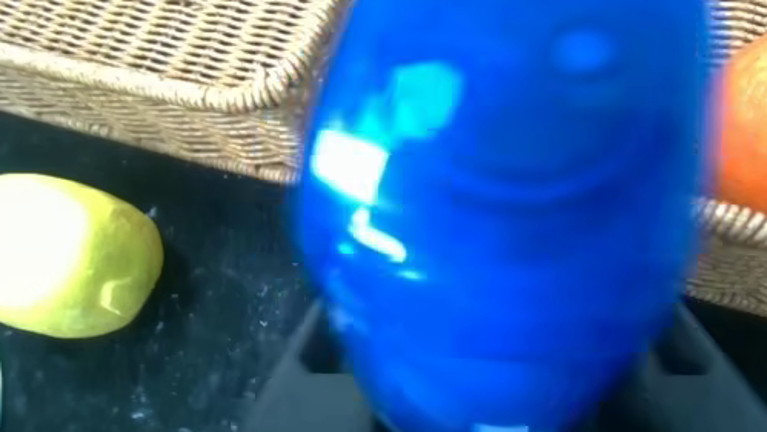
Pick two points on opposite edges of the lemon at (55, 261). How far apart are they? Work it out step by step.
True span ≈ 5.9 cm
Opposite edges: (41, 334), (72, 181)
Span in the image = √((72 - 41)² + (334 - 181)²) = 156 px
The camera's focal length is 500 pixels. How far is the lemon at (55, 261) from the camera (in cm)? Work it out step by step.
Depth = focal length × true span / span in the image = 500 × 5.9 / 156 = 18.9 cm
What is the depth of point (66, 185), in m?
0.189
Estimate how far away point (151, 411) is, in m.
0.203
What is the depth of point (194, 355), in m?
0.208
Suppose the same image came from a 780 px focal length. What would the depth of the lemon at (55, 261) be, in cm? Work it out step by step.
Depth = focal length × true span / span in the image = 780 × 5.9 / 156 = 29.5 cm
